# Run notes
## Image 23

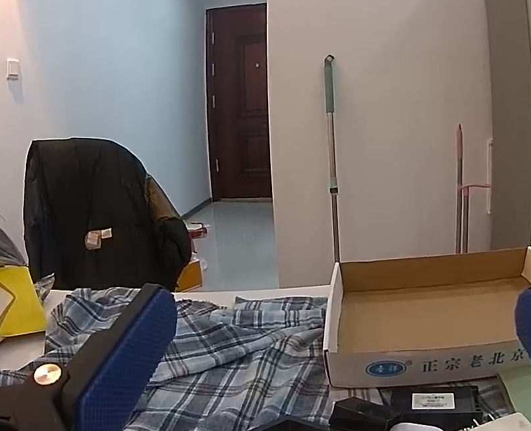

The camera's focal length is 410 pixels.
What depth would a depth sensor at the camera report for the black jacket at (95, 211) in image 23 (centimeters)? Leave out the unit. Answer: 140.0
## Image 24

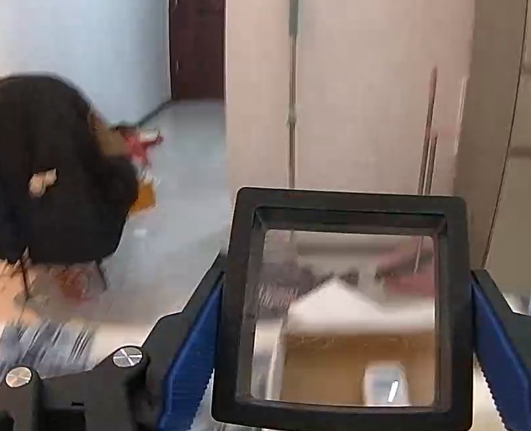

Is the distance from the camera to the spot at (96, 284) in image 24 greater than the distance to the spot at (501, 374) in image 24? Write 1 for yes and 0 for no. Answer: 1
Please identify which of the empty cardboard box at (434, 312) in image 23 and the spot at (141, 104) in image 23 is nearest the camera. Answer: empty cardboard box at (434, 312) in image 23
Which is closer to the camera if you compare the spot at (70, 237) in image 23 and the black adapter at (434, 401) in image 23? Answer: black adapter at (434, 401) in image 23
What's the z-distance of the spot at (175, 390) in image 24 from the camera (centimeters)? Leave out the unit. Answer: 8.1
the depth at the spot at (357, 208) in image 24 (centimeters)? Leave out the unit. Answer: 11.9
